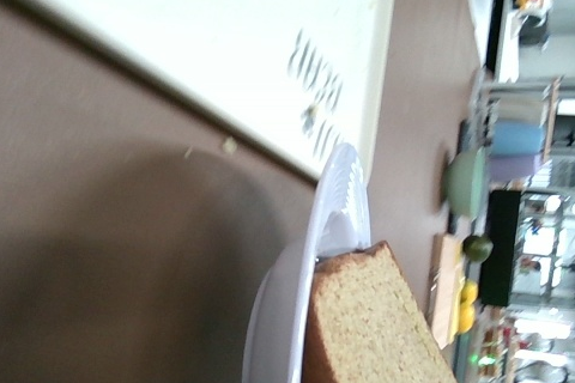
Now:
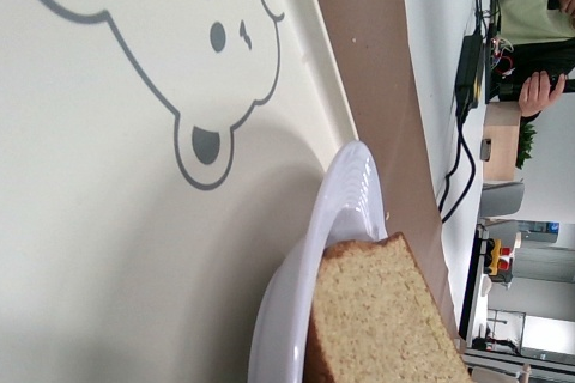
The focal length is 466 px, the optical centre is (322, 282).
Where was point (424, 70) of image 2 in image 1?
out of view
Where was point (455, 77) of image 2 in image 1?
out of view
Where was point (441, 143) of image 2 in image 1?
out of view
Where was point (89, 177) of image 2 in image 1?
out of view
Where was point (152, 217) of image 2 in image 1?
out of view
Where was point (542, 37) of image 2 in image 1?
out of view
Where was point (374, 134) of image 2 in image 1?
out of view
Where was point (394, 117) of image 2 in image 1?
out of view
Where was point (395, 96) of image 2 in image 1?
out of view
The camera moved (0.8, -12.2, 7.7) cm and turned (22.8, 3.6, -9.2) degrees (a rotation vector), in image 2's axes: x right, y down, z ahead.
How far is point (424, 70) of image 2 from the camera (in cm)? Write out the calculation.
In image 1: out of view, so can't triangulate
Estimated depth ~ 51.8 cm
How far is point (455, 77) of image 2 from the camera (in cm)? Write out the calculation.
In image 1: out of view, so can't triangulate
Estimated depth ~ 75.2 cm
